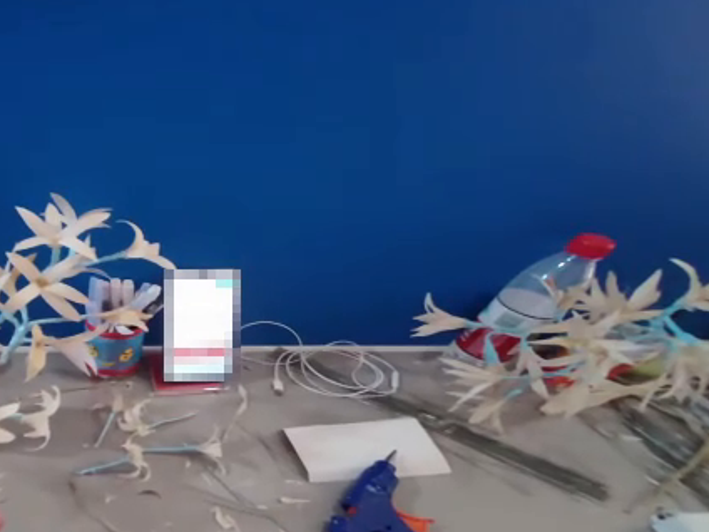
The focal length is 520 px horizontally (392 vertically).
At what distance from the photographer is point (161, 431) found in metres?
0.452

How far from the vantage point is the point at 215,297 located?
51.7cm

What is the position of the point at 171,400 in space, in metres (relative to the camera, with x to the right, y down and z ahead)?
(-0.175, 0.179, 0.499)

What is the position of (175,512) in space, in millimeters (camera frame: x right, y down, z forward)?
(-133, 267, 380)

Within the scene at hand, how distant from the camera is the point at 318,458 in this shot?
19.00 inches

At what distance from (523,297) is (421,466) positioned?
0.259 m

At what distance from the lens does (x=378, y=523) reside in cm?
42.2

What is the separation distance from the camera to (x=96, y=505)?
1.173 feet

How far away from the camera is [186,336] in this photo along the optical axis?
0.497 meters

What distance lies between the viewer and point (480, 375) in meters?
0.597

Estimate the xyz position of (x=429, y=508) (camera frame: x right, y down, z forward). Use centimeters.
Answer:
(6.8, 28.2, 48.3)

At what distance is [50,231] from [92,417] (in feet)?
0.873

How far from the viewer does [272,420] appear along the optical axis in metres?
0.515

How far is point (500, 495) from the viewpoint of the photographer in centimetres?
52.7
